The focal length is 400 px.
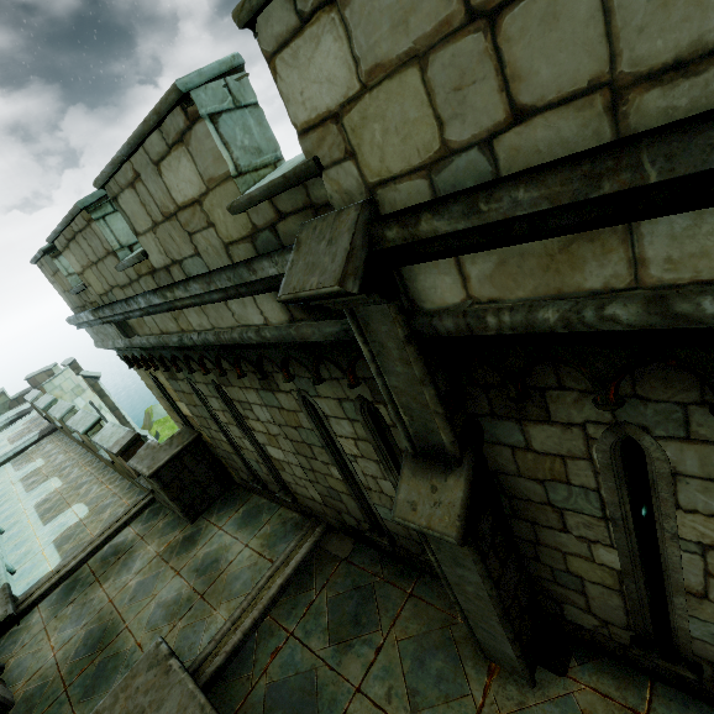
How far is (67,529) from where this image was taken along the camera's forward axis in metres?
11.0

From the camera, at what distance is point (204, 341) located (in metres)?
4.85

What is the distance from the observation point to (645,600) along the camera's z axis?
3237 millimetres

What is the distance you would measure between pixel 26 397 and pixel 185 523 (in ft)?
61.0

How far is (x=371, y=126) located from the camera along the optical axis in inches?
78.8

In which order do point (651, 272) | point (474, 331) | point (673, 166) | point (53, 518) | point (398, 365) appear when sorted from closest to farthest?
point (673, 166) → point (651, 272) → point (474, 331) → point (398, 365) → point (53, 518)

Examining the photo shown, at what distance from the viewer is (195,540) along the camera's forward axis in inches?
315

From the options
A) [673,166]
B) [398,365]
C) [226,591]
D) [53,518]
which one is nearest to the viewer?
[673,166]

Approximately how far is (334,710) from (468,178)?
562cm

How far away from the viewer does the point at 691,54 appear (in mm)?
1230

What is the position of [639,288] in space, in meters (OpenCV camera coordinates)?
(1.23, -0.30, 1.70)

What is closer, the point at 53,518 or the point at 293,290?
the point at 293,290

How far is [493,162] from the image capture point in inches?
69.2

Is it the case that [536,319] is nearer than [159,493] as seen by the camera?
Yes

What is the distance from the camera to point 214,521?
8250mm

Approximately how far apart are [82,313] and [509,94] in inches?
317

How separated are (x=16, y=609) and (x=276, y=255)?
10.3m

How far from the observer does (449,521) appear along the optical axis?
118 inches

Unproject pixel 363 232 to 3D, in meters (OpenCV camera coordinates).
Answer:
(0.04, -0.69, 2.19)

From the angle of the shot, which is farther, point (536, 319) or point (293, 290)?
point (293, 290)

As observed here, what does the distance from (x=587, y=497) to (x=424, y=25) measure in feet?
10.1

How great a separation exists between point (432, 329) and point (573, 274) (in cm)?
89

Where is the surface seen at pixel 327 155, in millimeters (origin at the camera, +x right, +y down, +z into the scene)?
(-167, -1163, 2250)
